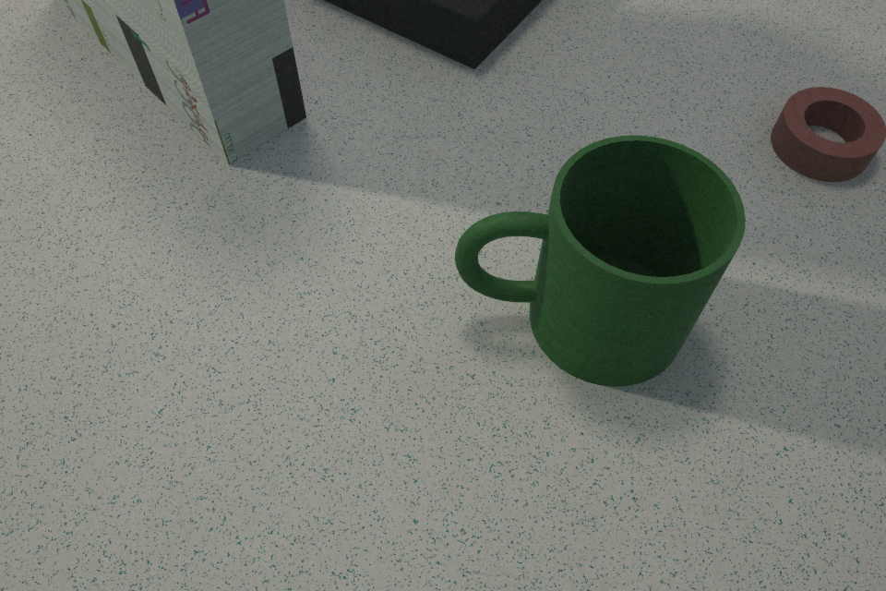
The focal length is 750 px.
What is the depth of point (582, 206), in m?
0.336
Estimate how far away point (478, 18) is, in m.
0.425
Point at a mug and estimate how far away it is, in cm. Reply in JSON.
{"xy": [628, 229], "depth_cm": 35.4}
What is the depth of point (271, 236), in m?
0.383
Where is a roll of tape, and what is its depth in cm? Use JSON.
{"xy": [832, 117], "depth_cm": 42.2}
